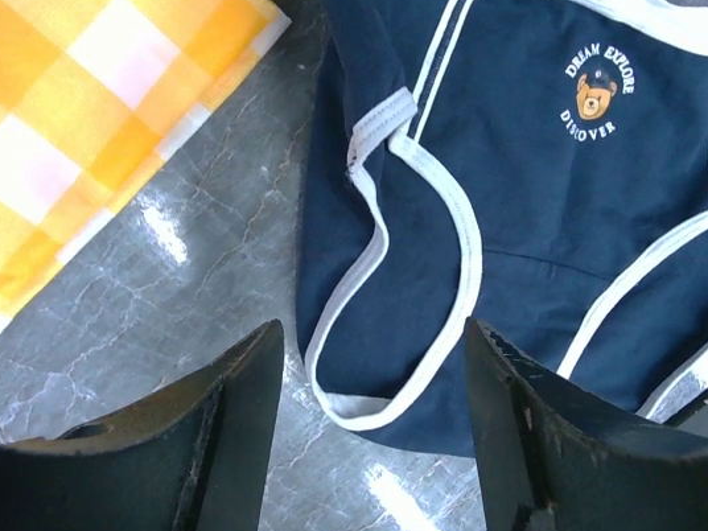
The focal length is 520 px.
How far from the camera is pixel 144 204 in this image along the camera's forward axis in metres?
0.19

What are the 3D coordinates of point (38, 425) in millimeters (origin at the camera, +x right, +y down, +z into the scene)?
(-120, 61, 201)

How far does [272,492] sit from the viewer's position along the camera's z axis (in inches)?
9.07

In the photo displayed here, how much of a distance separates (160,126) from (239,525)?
128 millimetres

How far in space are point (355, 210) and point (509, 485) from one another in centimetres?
12.5

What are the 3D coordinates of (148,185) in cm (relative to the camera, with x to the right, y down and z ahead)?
(-7.3, -2.9, 18.8)

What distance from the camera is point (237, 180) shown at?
19.4cm

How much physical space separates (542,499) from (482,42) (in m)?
0.17

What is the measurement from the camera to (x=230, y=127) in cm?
18.9

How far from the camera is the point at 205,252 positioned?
198 mm

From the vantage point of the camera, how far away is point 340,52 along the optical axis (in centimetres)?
15.5

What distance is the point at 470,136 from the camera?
20.6 cm

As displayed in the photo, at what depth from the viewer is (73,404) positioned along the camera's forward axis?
201 millimetres

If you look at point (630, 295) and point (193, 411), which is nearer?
point (193, 411)

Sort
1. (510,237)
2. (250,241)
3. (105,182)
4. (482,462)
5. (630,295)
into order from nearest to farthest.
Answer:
1. (482,462)
2. (105,182)
3. (250,241)
4. (510,237)
5. (630,295)

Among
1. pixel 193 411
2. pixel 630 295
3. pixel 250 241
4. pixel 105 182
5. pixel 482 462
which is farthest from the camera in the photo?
pixel 630 295

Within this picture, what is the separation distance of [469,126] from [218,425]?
0.16 metres

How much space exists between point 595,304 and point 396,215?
0.346 feet

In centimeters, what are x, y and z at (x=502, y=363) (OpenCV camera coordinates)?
(3.1, 2.0, 10.5)

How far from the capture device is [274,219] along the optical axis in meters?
0.20

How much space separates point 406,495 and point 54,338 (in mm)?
168

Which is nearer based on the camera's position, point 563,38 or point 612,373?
point 563,38
